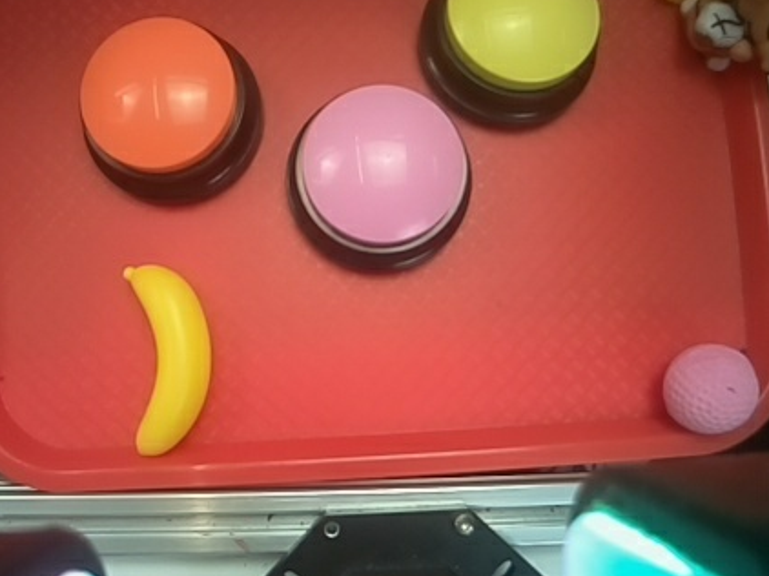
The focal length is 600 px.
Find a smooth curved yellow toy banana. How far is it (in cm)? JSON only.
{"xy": [175, 360], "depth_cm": 27.1}
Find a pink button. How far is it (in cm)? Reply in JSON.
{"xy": [383, 168], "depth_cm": 26.3}
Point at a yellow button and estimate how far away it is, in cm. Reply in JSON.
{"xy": [522, 17], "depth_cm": 26.4}
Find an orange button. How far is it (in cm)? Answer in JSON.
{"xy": [161, 97], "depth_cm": 26.0}
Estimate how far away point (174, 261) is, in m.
0.29
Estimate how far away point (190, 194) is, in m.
0.28
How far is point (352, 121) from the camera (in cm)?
26.3
